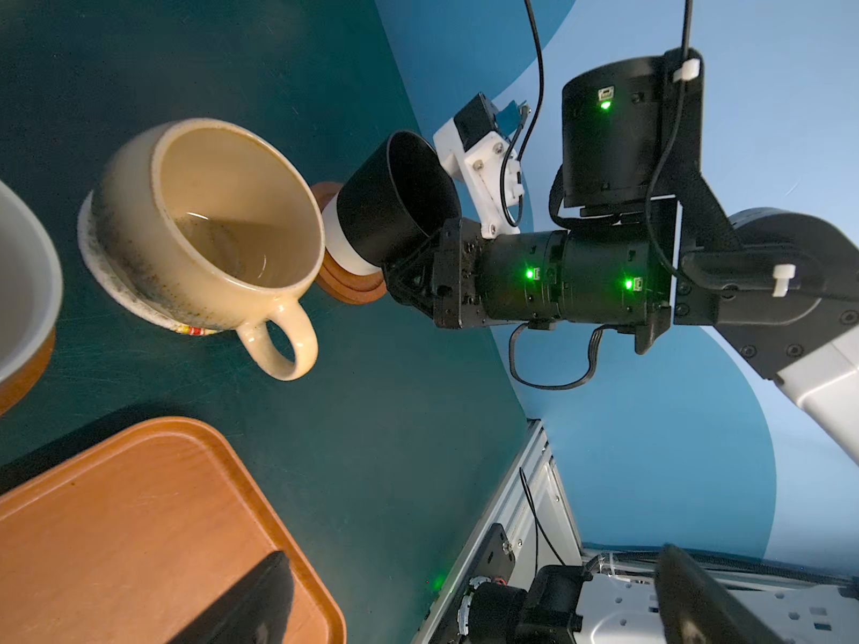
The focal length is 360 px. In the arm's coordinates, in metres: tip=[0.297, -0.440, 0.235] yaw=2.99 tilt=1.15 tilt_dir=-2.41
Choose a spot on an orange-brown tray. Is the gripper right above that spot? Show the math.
Orange-brown tray: pixel (110, 548)
Where the gripper would land: (170, 519)
Error right in the image ≈ -0.024 m
Error up in the image ≈ -0.012 m
Image right, in the arm's axes = (cos(yaw), sin(yaw)) = (cos(2.99), sin(2.99)) = (-0.989, 0.151)
Image up, in the arm's axes = (-sin(yaw), cos(yaw)) = (-0.151, -0.989)
Move = error right × image right + error up × image up = -0.024 × (-0.989, 0.151) + (-0.012) × (-0.151, -0.989) = (0.026, 0.008) m
Goal = tip + move = (0.297, -0.440) + (0.026, 0.008) = (0.323, -0.432) m
Length of the move = √(0.026² + 0.008²) = 0.027 m
Lined up (within 0.02 m)? 0.027 ≥ 0.02, so no
